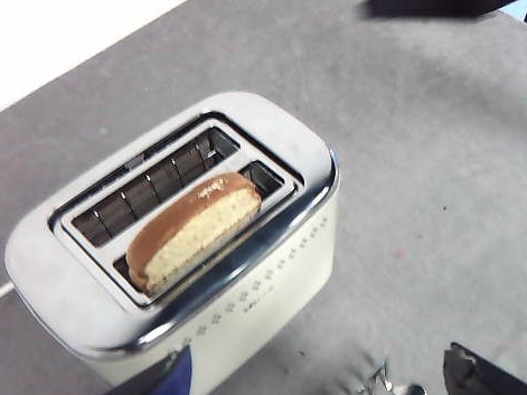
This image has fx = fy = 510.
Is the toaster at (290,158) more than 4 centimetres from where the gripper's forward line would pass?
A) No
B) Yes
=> A
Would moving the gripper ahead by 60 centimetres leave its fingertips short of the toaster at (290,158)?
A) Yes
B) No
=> B
